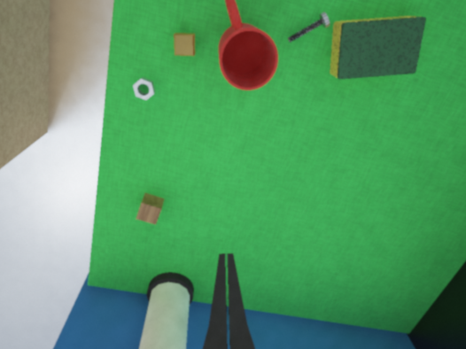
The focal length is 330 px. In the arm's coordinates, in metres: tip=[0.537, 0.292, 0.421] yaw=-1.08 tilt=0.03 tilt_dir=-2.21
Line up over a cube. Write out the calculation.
Cube: pixel (184, 43)
Where the gripper would land: (218, 93)
Offset right in the image: about -0.041 m
Offset up in the image: about 0.070 m
Image right, in the arm's axes = (cos(yaw), sin(yaw)) = (cos(-1.08), sin(-1.08)) = (0.471, -0.882)
Image up, in the arm's axes = (-sin(yaw), cos(yaw)) = (0.882, 0.471)
Move = offset right * image right + offset up * image up = -0.041 * (0.471, -0.882) + 0.070 * (0.882, 0.471) = (0.042, 0.069) m
New position = tip + move = (0.537, 0.292) + (0.042, 0.069) = (0.579, 0.361) m
Distance to move = sqrt(0.042^2 + 0.069^2) = 0.081 m
Lined up already (within 0.02 m)? 0.081 >= 0.02, so no
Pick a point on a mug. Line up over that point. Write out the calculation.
Mug: pixel (246, 52)
Where the gripper would land: (218, 93)
Offset right in the image: about 0.039 m
Offset up in the image: about 0.054 m
Image right, in the arm's axes = (cos(yaw), sin(yaw)) = (cos(-1.08), sin(-1.08)) = (0.471, -0.882)
Image up, in the arm's axes = (-sin(yaw), cos(yaw)) = (0.882, 0.471)
Move = offset right * image right + offset up * image up = 0.039 * (0.471, -0.882) + 0.054 * (0.882, 0.471) = (0.066, -0.009) m
New position = tip + move = (0.537, 0.292) + (0.066, -0.009) = (0.603, 0.283) m
Distance to move = sqrt(0.066^2 + (-0.009)^2) = 0.067 m
Lined up already (within 0.02 m)? 0.067 >= 0.02, so no
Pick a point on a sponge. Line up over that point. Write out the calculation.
Sponge: pixel (376, 47)
Where the gripper would land: (218, 93)
Offset right in the image: about 0.204 m
Offset up in the image: about 0.062 m
Image right, in the arm's axes = (cos(yaw), sin(yaw)) = (cos(-1.08), sin(-1.08)) = (0.471, -0.882)
Image up, in the arm's axes = (-sin(yaw), cos(yaw)) = (0.882, 0.471)
Move = offset right * image right + offset up * image up = 0.204 * (0.471, -0.882) + 0.062 * (0.882, 0.471) = (0.151, -0.151) m
New position = tip + move = (0.537, 0.292) + (0.151, -0.151) = (0.688, 0.141) m
Distance to move = sqrt(0.151^2 + (-0.151)^2) = 0.214 m
Lined up already (within 0.02 m)? 0.214 >= 0.02, so no
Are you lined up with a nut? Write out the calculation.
Nut: pixel (139, 92)
Where the gripper would land: (218, 93)
Offset right in the image: about -0.110 m
Offset up in the image: about 0.006 m
Image right, in the arm's axes = (cos(yaw), sin(yaw)) = (cos(-1.08), sin(-1.08)) = (0.471, -0.882)
Image up, in the arm's axes = (-sin(yaw), cos(yaw)) = (0.882, 0.471)
Move = offset right * image right + offset up * image up = -0.110 * (0.471, -0.882) + 0.006 * (0.882, 0.471) = (-0.047, 0.100) m
New position = tip + move = (0.537, 0.292) + (-0.047, 0.100) = (0.490, 0.392) m
Distance to move = sqrt((-0.047)^2 + 0.100^2) = 0.110 m
Lined up (within 0.02 m)? 0.110 >= 0.02, so no
